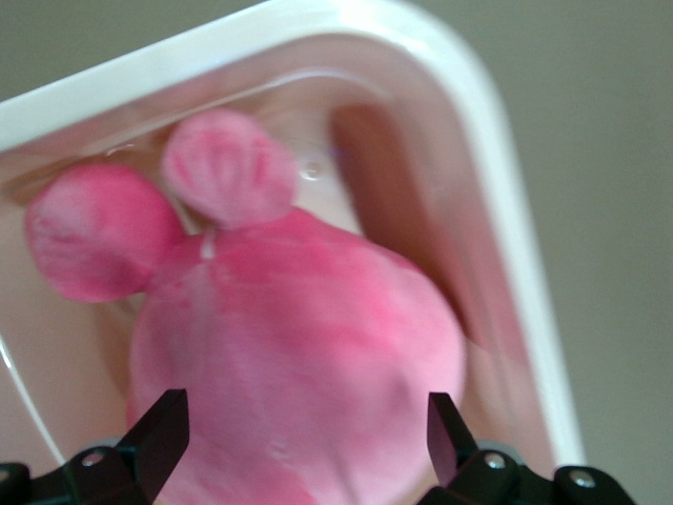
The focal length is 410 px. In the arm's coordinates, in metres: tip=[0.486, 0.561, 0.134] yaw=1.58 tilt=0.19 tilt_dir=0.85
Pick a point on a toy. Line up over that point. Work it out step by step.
Toy: at (307, 341)
Where the gripper would land: (311, 398)
Error right in the picture ≈ -0.001 m
Error up in the picture ≈ 0.022 m
Picture right, in the arm's axes = (cos(yaw), sin(yaw)) = (cos(1.58), sin(1.58)) = (-0.009, 1.000)
Picture up, in the arm's axes = (-sin(yaw), cos(yaw)) = (-1.000, -0.009)
Move = error right * picture right + error up * picture up = -0.001 * (-0.009, 1.000) + 0.022 * (-1.000, -0.009) = (-0.022, -0.001) m
New position = tip + move = (0.486, 0.561) + (-0.022, -0.001) = (0.464, 0.560) m
Length of the move = sqrt((-0.022)^2 + (-0.001)^2) = 0.022 m
Lined up already (within 0.02 m)? 0.022 >= 0.02, so no
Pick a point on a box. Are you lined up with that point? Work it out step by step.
Box: at (370, 79)
Where the gripper would land: (311, 398)
Error right in the picture ≈ 0.038 m
Error up in the picture ≈ 0.133 m
Picture right, in the arm's axes = (cos(yaw), sin(yaw)) = (cos(1.58), sin(1.58)) = (-0.009, 1.000)
Picture up, in the arm's axes = (-sin(yaw), cos(yaw)) = (-1.000, -0.009)
Move = error right * picture right + error up * picture up = 0.038 * (-0.009, 1.000) + 0.133 * (-1.000, -0.009) = (-0.133, 0.037) m
New position = tip + move = (0.486, 0.561) + (-0.133, 0.037) = (0.353, 0.598) m
Length of the move = sqrt((-0.133)^2 + 0.037^2) = 0.138 m
Lined up (within 0.02 m)? 0.138 >= 0.02, so no
